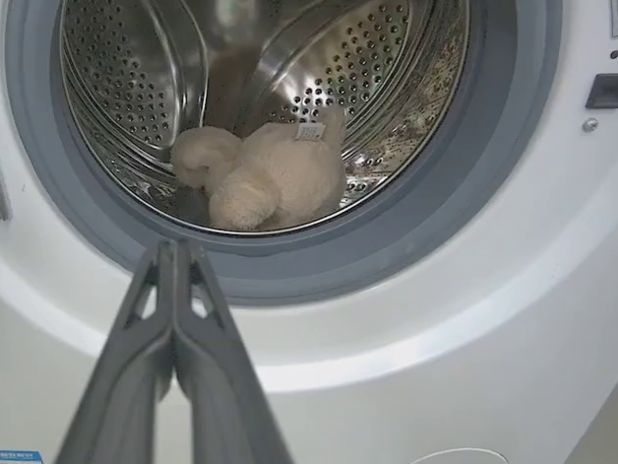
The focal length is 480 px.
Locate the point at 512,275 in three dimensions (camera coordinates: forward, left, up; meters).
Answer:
(0.419, -0.150, -0.033)

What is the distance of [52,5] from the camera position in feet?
0.82

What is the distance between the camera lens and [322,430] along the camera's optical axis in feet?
1.52

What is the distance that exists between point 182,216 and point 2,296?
0.18m

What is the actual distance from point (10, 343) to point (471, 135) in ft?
1.26

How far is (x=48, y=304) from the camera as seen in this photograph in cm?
35.6

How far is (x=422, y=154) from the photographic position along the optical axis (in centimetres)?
41.0

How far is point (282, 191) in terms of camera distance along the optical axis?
491 millimetres

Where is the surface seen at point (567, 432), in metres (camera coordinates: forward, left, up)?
(0.521, -0.236, -0.189)

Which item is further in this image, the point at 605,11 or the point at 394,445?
the point at 394,445

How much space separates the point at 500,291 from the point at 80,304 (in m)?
0.34

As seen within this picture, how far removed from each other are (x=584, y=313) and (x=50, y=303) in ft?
1.36

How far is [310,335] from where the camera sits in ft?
1.39

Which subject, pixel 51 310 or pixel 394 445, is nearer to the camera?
pixel 51 310

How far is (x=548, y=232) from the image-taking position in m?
0.40

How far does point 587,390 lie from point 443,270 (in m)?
0.19

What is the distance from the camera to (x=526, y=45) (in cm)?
31.8

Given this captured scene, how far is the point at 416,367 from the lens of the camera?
0.43m

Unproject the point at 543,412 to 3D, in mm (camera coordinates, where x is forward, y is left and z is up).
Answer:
(494, -205, -162)

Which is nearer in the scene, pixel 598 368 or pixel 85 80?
pixel 85 80

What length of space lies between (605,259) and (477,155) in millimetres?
124
